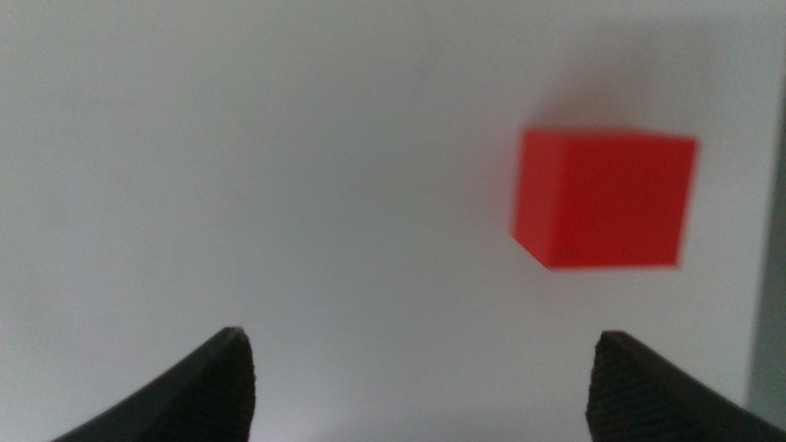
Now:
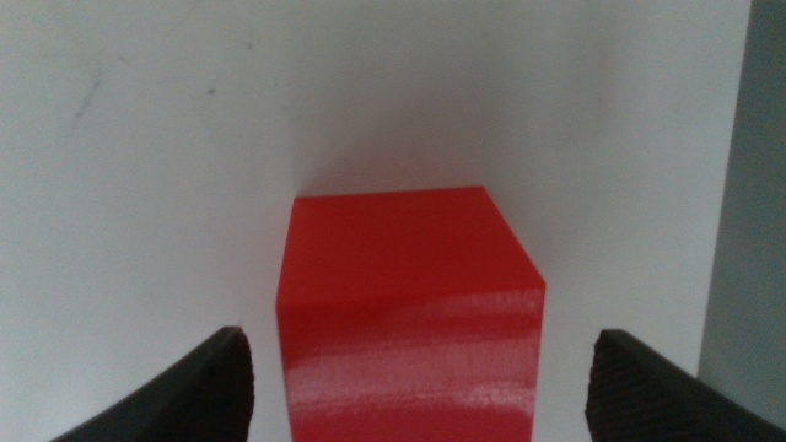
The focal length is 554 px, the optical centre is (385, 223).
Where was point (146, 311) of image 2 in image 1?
[424, 197]
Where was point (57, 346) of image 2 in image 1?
[366, 218]
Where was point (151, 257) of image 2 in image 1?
[434, 161]
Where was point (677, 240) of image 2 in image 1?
[746, 174]
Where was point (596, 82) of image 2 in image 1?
[697, 72]
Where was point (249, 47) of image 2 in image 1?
[511, 41]
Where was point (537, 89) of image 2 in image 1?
[664, 73]
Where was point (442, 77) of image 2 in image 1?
[612, 63]
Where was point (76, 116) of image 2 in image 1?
[414, 73]
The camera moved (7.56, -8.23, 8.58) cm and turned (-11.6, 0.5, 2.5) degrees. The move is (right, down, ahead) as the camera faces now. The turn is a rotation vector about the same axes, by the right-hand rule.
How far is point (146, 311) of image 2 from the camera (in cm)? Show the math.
Match in image 1: (424, 197)
Lens distortion: small
With the camera's turn undone = (424, 197) rotated by (11.6, -0.5, -2.5) degrees = (417, 80)
Disparity in x = 417 - 146 = 271 px
Pixels from centre = 417 - 385 = 32 px
Depth = (focal length · move right - pixels from centre · move ahead) / disparity = (554 · 7.56 - 32 · 8.58) / 271 = (4188.24 - 274.56) / 271 = 3913.68 / 271 = 14.4 cm
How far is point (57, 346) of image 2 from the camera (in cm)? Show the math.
Match in image 1: (366, 218)
Lens distortion: small
With the camera's turn undone = (366, 218) rotated by (11.6, -0.5, -2.5) degrees = (358, 105)
Disparity in x = 358 - 57 = 301 px
Pixels from centre = 358 - 385 = -27 px
Depth = (focal length · move right - pixels from centre · move ahead) / disparity = (554 · 7.56 - (-27) · 8.58) / 301 = (4188.24 - (-231.66)) / 301 = 4419.9 / 301 = 14.7 cm
